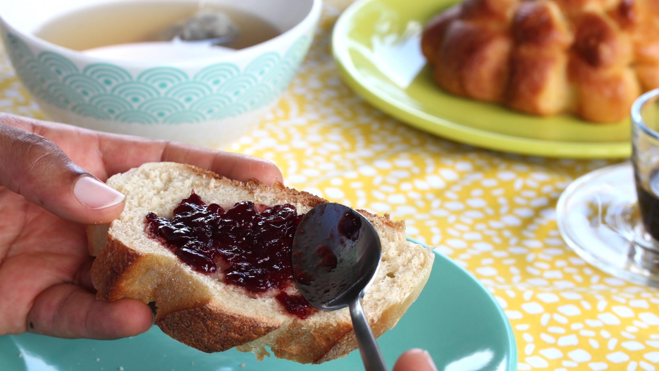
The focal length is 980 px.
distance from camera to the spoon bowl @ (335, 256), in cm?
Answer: Roughly 34.4 cm from the viewpoint.
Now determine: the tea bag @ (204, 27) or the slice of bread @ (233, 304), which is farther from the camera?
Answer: That's the tea bag.
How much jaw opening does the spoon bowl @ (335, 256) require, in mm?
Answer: Around 31 mm, I'd say.
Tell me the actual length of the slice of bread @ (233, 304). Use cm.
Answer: 11.7 cm end to end.
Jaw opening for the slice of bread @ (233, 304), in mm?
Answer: Just about 62 mm.
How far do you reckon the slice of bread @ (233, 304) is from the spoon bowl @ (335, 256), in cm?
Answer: Best guess: 4.0 cm.
